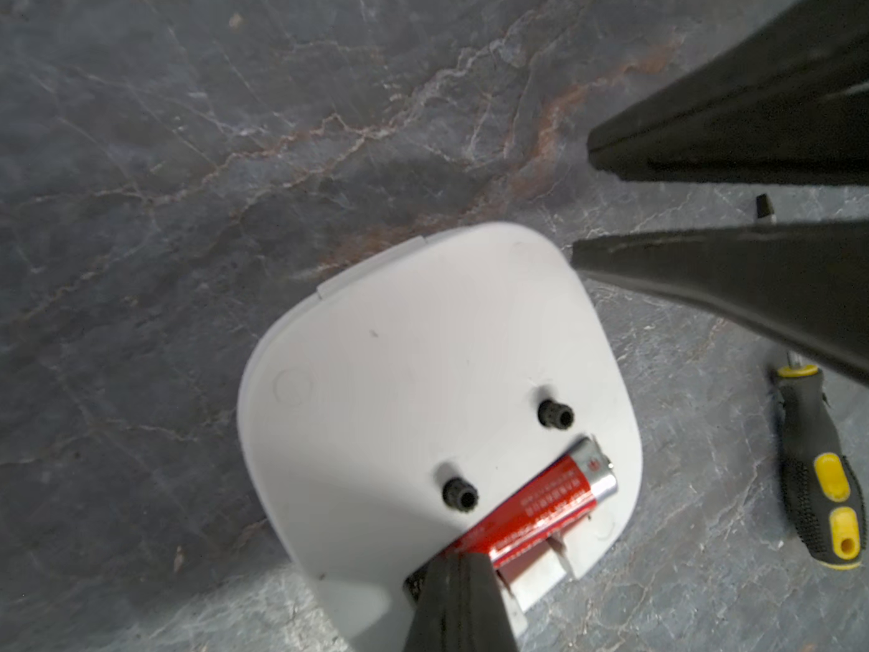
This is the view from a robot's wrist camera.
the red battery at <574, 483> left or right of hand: Right
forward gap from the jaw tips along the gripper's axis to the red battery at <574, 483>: 13 mm
